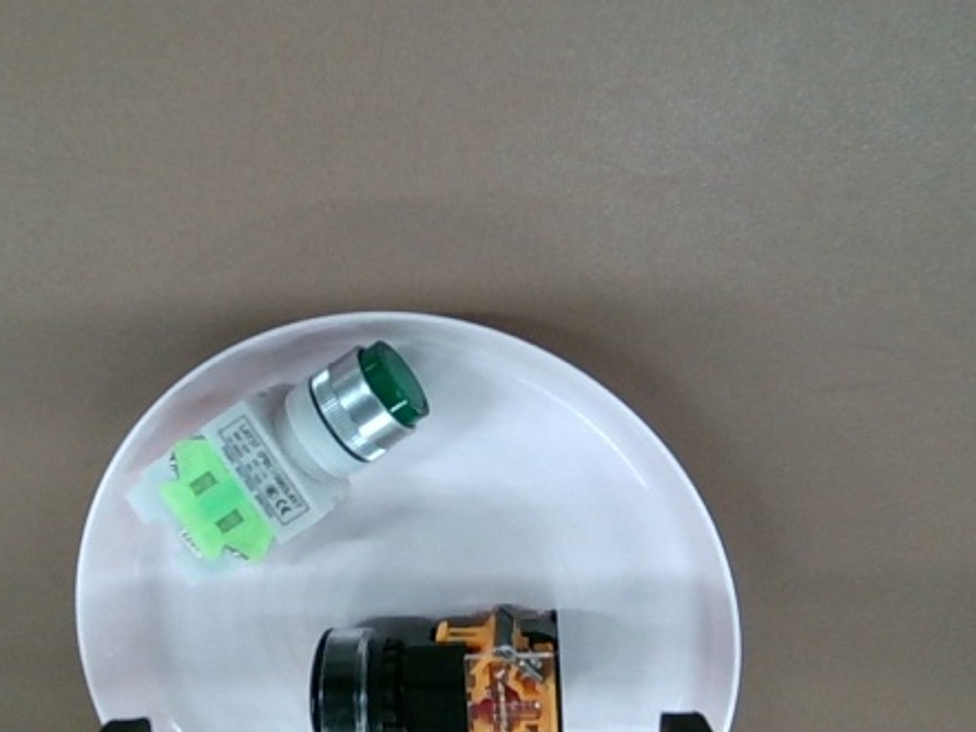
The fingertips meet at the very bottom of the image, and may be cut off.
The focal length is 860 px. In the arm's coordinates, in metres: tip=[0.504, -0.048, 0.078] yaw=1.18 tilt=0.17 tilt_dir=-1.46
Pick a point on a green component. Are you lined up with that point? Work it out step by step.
Green component: at (215, 509)
Where the gripper would land: (465, 570)
Gap right in the image ≈ -0.060 m
Gap up in the image ≈ 0.026 m
Image right, in the arm's axes = (cos(yaw), sin(yaw)) = (cos(1.18), sin(1.18)) = (0.381, 0.925)
Image up, in the arm's axes = (-sin(yaw), cos(yaw)) = (-0.925, 0.381)
Move = gap right × image right + gap up × image up = -0.060 × (0.381, 0.925) + 0.026 × (-0.925, 0.381) = (-0.047, -0.046) m
Target = tip + move = (0.504, -0.048) + (-0.047, -0.046) = (0.457, -0.094) m
Length of the move = √((-0.047)² + (-0.046)²) = 0.066 m
Lined up (within 0.02 m)? 0.066 ≥ 0.02, so no
